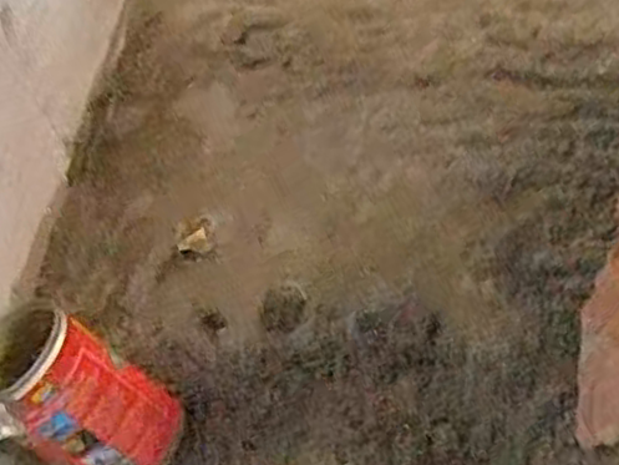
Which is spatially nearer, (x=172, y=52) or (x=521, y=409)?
(x=521, y=409)

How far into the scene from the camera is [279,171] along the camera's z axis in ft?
1.763

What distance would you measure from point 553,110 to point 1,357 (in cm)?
34.8

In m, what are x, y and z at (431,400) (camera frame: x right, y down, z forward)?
(0.061, 0.084, 0.447)

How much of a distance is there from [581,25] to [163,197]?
291 mm

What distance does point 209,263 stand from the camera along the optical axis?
505mm

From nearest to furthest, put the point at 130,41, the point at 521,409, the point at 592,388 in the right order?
the point at 592,388 → the point at 521,409 → the point at 130,41

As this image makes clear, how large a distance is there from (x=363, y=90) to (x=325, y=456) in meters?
0.238

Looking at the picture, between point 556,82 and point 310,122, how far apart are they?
156 mm

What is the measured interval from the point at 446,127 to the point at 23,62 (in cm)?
24.8

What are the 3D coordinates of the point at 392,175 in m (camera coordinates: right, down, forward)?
(0.049, -0.034, 0.533)

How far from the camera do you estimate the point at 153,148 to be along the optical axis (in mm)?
541

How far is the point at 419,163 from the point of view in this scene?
1.754ft

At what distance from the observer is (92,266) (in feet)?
1.637

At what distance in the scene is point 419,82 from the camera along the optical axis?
563 millimetres

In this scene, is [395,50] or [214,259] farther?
[395,50]

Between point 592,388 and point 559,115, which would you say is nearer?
point 592,388

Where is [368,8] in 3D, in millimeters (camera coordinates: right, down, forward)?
(39, -147, 596)

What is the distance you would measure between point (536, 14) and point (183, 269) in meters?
0.286

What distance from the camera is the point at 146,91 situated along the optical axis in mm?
560

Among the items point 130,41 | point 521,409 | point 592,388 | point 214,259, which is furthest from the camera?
point 130,41

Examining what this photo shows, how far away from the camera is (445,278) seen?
0.489m

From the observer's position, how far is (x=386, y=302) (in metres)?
0.486
